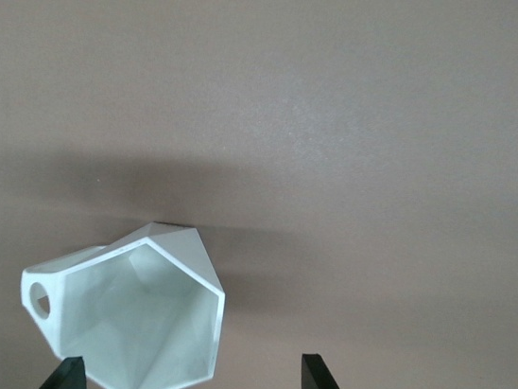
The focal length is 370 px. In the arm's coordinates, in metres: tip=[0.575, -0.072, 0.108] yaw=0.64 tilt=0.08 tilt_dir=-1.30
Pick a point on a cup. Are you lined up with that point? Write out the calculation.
Cup: pixel (140, 312)
Spot straight below the gripper: (203, 296)
Offset right in the picture ≈ -0.041 m
Offset up in the picture ≈ -0.010 m
Picture right, in the arm's axes = (cos(yaw), sin(yaw)) = (cos(0.64), sin(0.64)) = (0.802, 0.597)
Picture up, in the arm's axes = (-sin(yaw), cos(yaw)) = (-0.597, 0.802)
Move = offset right × picture right + offset up × picture up = -0.041 × (0.802, 0.597) + (-0.010) × (-0.597, 0.802) = (-0.027, -0.032) m
Target = tip + move = (0.575, -0.072) + (-0.027, -0.032) = (0.548, -0.104) m
Length of the move = √((-0.027)² + (-0.032)²) = 0.042 m
Lined up (within 0.02 m)? 0.042 ≥ 0.02, so no
